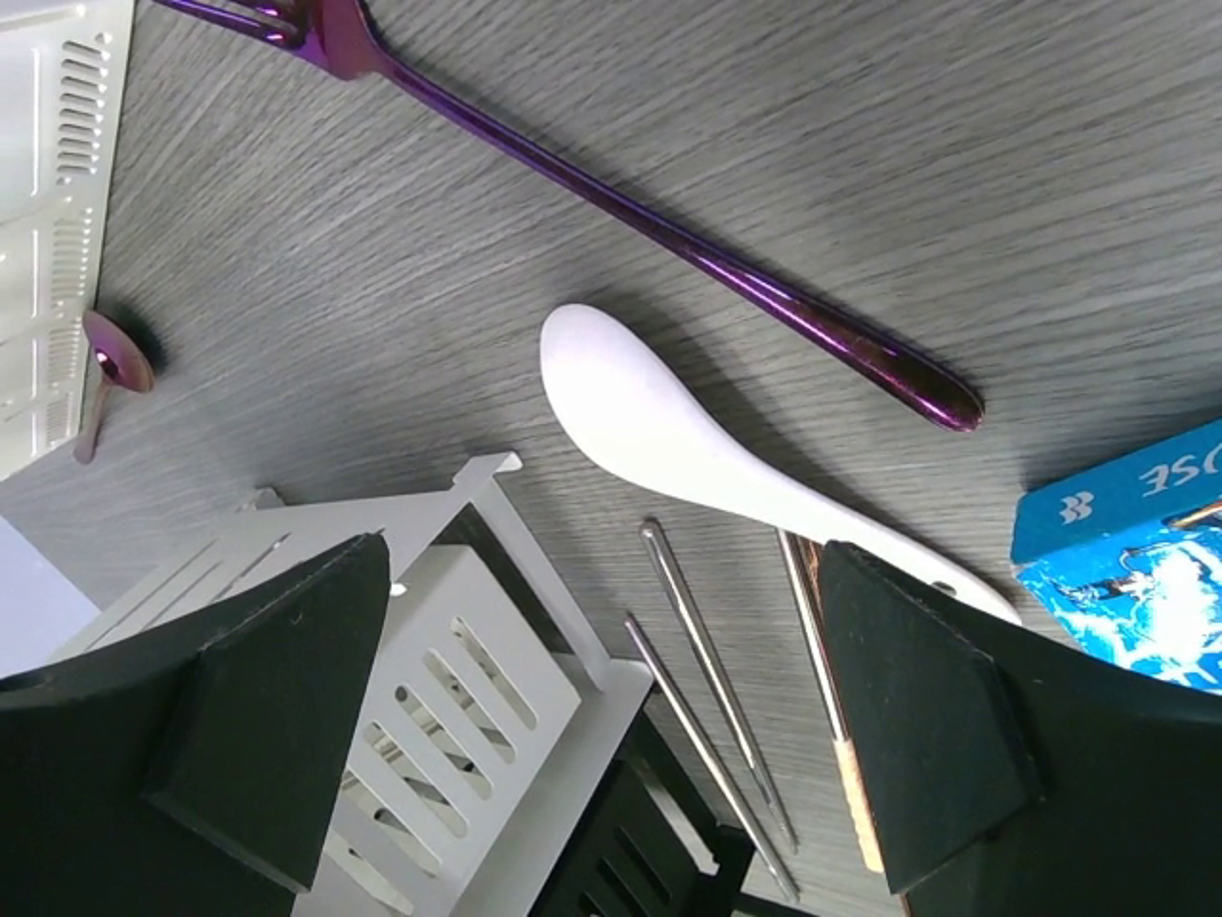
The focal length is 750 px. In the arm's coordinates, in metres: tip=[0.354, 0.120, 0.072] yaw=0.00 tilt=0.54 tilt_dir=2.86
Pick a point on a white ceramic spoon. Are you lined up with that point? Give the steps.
White ceramic spoon: pixel (631, 415)
Spot straight below the gripper: (688, 436)
Offset right in the image ≈ -0.014 m
Offset up in the image ≈ 0.001 m
Image right, in the arm's axes = (cos(yaw), sin(yaw)) = (cos(0.00), sin(0.00)) = (1.000, 0.000)
Image up, in the arm's axes = (-sin(yaw), cos(yaw)) = (0.000, 1.000)
Move = offset right × image right + offset up × image up = -0.014 × (1.000, 0.000) + 0.001 × (0.000, 1.000) = (-0.014, 0.001) m
Target = tip + move = (0.354, 0.120) + (-0.014, 0.001) = (0.340, 0.121) m
Distance to move = √((-0.014)² + 0.001²) = 0.014 m
Lined up (within 0.02 m)? 0.014 < 0.02, so yes
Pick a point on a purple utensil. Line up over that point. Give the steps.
Purple utensil: pixel (125, 367)
Spot straight below the gripper: (688, 436)
Offset right in the image ≈ -0.258 m
Offset up in the image ≈ -0.070 m, ignoring height (the point only appears above the landing spot because of the viewpoint)
Image right, in the arm's axes = (cos(yaw), sin(yaw)) = (cos(0.00), sin(0.00)) = (1.000, 0.000)
Image up, in the arm's axes = (-sin(yaw), cos(yaw)) = (0.000, 1.000)
Move = offset right × image right + offset up × image up = -0.258 × (1.000, 0.000) + (-0.070) × (0.000, 1.000) = (-0.258, -0.070) m
Target = tip + move = (0.354, 0.120) + (-0.258, -0.070) = (0.096, 0.050) m
Distance to move = √((-0.258)² + (-0.070)²) = 0.267 m
Lined up to begin with (within 0.02 m)? 0.267 ≥ 0.02, so no
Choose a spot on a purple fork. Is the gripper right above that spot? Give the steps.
Purple fork: pixel (329, 33)
Spot straight below the gripper: (688, 436)
Offset right in the image ≈ -0.099 m
Offset up in the image ≈ 0.072 m
Image right, in the arm's axes = (cos(yaw), sin(yaw)) = (cos(0.00), sin(0.00)) = (1.000, 0.000)
Image up, in the arm's axes = (-sin(yaw), cos(yaw)) = (0.000, 1.000)
Move = offset right × image right + offset up × image up = -0.099 × (1.000, 0.000) + 0.072 × (0.000, 1.000) = (-0.099, 0.072) m
Target = tip + move = (0.354, 0.120) + (-0.099, 0.072) = (0.255, 0.192) m
Distance to move = √((-0.099)² + 0.072²) = 0.122 m
Lined up (within 0.02 m)? 0.122 ≥ 0.02, so no
